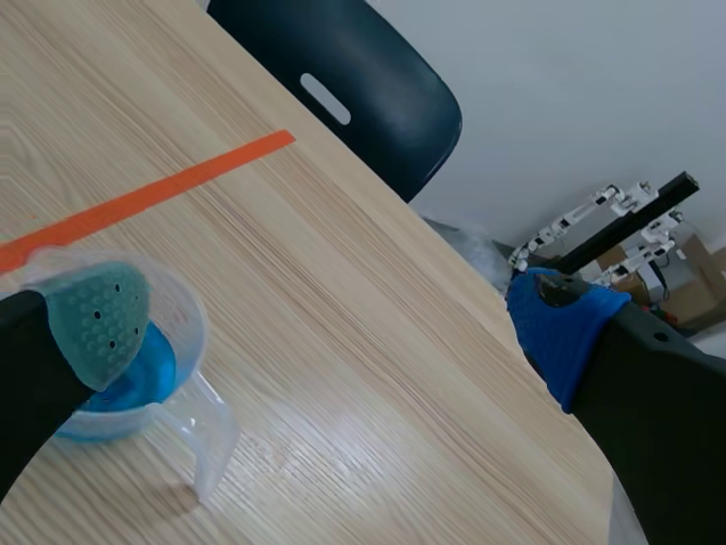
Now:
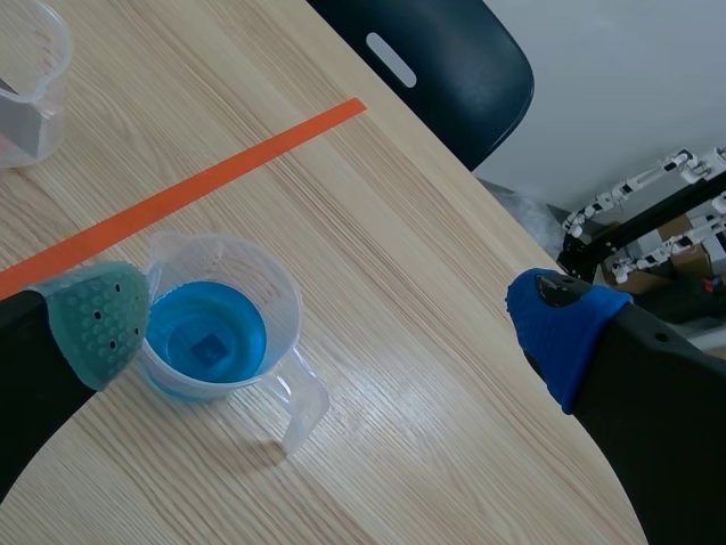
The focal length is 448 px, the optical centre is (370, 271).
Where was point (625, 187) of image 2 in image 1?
[562, 221]
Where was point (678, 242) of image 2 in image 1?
[616, 271]
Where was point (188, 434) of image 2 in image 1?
[81, 483]
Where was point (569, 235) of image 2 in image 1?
[515, 269]
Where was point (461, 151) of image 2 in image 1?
[397, 184]
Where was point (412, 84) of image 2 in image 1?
[346, 122]
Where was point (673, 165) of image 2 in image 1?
[603, 199]
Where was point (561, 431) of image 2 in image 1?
[506, 456]
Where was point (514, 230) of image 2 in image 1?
[450, 256]
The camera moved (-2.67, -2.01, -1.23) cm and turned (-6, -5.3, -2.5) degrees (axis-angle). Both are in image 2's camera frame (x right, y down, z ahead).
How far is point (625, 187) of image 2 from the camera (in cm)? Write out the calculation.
Match in image 1: (562, 221)
Lens distortion: small
Without the rotation = (562, 221) rotated by (6, 5.3, 2.5) degrees = (620, 179)
Disparity in y = 179 - 187 = -8 px, too small to triangulate
Depth by eye ≈ 160.5 cm
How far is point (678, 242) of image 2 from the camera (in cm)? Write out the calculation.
Match in image 1: (616, 271)
Lens distortion: small
Without the rotation = (616, 271) rotated by (6, 5.3, 2.5) degrees = (675, 235)
Disparity in y = 235 - 242 = -7 px, too small to triangulate
Depth by eye ≈ 161.3 cm
